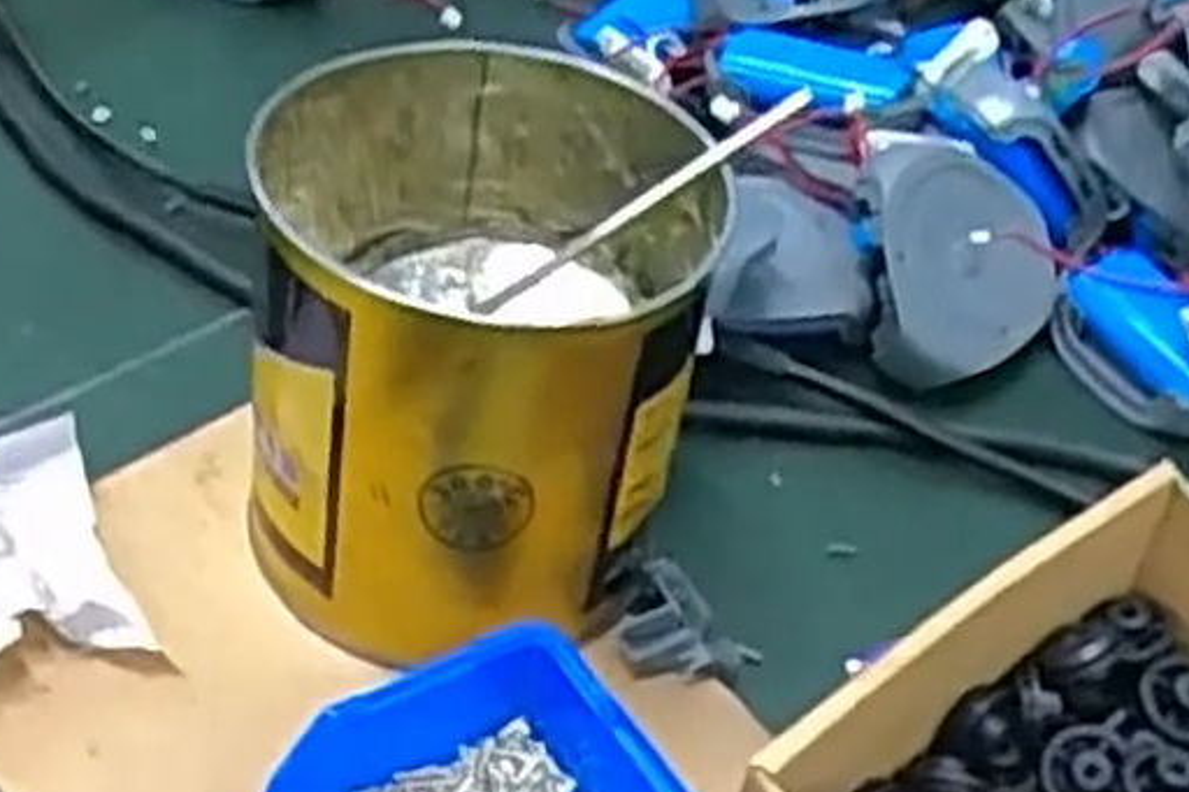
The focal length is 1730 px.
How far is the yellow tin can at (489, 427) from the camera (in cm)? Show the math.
Edges: (421, 41), (421, 662)
Actual size ≈ 16.9 cm
Size in pixels = 662 - 41 = 621 px
Distance from the camera = focal length × actual size / size in pixels = 1730 × 16.9 / 621 = 47.1 cm
